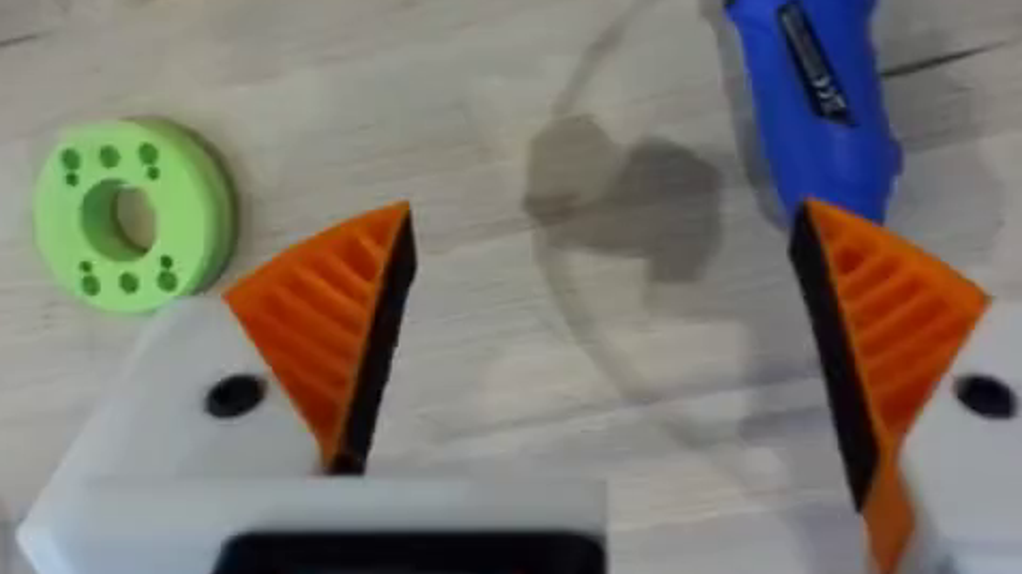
<question>How wide does the hand have to open to take the green disc near column 116, row 159 (centimetres)? Roughly is fine. Return JSON.</question>
<answer>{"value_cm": 9}</answer>
<question>what is distance of the green disc near column 116, row 159 to the camera
[centimetres] Roughly is fine. Return JSON.</question>
<answer>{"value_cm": 35}</answer>
